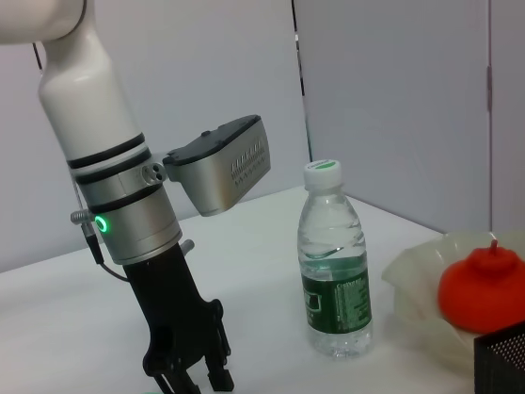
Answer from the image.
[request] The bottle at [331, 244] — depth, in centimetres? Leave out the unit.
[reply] 48.1
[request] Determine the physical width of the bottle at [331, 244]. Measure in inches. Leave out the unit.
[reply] 2.3
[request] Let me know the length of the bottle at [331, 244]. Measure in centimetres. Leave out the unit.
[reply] 17.9
